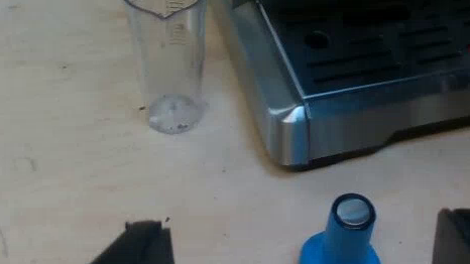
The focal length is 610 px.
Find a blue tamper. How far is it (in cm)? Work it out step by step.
Position in the image: (340, 257)
Endpoints: (300, 251), (375, 251)
Apparent size = 375 − 300 = 75 px
Physical size ≈ 4.6 cm
Distance from the camera = focal length × physical size / apparent size = 610 × 4.6 / 75 = 37.4 cm
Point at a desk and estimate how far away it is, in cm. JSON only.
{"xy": [46, 170], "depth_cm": 42.1}
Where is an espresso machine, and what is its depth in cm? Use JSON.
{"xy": [409, 78], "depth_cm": 42.7}
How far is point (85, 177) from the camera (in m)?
0.420
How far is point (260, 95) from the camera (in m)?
0.416
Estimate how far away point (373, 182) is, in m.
0.433
